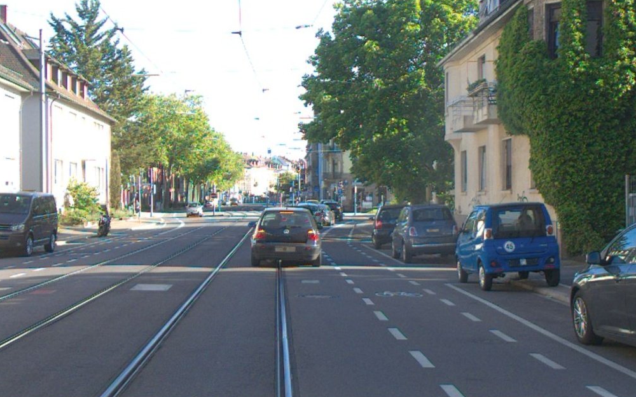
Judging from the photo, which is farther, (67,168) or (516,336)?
(67,168)

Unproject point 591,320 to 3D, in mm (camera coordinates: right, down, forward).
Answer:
(3095, 1323, 11694)

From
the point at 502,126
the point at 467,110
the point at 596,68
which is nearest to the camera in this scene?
the point at 596,68

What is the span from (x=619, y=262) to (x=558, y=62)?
15.6 m

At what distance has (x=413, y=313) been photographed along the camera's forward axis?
14.7 meters

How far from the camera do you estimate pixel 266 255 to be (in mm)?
24026

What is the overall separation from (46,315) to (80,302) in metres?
1.68

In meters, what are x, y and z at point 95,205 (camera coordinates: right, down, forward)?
(-14.09, 0.44, 64.63)

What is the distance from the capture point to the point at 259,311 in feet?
48.4

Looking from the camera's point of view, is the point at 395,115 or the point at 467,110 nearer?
the point at 467,110

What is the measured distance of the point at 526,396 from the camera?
840 cm

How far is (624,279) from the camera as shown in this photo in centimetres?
1063

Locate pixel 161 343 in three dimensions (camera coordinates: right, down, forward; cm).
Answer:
(-175, 155, 1147)

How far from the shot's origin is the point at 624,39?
26031 mm

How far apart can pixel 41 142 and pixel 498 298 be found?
153 feet

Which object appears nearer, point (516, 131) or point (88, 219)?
point (516, 131)

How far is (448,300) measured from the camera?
54.4 feet

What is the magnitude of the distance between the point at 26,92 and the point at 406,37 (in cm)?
2091

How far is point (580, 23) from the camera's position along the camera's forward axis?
85.7ft

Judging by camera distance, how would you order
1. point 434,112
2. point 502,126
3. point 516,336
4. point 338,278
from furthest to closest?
point 434,112, point 502,126, point 338,278, point 516,336

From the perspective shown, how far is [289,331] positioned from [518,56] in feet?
53.9

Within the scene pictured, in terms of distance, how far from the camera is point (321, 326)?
13.0 meters

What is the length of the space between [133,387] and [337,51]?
39.6 metres
